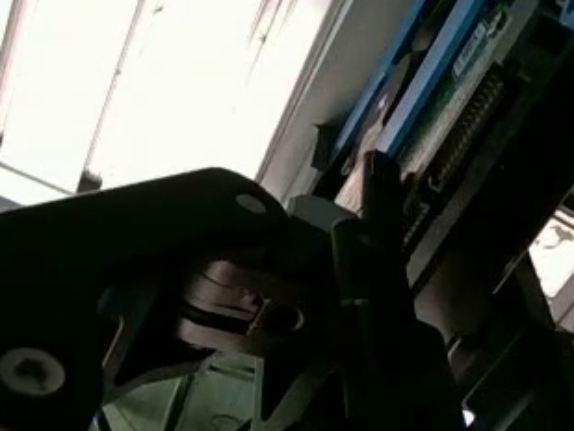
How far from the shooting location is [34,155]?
0.972 ft

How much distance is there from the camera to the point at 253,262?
0.366 feet

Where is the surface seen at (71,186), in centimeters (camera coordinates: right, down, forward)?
(-8.4, -1.1, 30.1)

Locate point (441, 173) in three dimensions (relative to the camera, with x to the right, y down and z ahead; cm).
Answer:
(2.8, -0.8, 13.4)

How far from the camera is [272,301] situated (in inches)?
4.48

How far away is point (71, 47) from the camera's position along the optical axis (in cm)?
27.6

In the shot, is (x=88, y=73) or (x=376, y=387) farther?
(x=88, y=73)

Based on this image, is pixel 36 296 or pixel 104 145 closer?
pixel 36 296

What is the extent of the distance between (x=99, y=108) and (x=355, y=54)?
0.10 m

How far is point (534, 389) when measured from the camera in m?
0.11

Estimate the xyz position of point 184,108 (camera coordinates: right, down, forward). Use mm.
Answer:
(-37, -39, 281)

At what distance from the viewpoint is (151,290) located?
0.333ft

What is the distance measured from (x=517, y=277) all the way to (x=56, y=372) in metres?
0.09

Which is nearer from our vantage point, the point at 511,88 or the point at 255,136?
the point at 511,88

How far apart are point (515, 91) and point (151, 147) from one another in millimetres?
189

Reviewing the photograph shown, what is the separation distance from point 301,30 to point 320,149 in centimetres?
4.2

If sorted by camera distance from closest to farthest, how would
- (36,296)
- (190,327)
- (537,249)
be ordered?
(36,296), (190,327), (537,249)

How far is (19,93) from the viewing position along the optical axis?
0.29 metres

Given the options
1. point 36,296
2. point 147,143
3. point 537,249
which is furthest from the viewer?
point 147,143

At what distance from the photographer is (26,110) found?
0.29m

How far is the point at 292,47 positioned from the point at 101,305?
0.19 meters

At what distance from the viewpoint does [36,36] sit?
0.906 feet

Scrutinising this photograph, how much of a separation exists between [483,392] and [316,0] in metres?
0.17
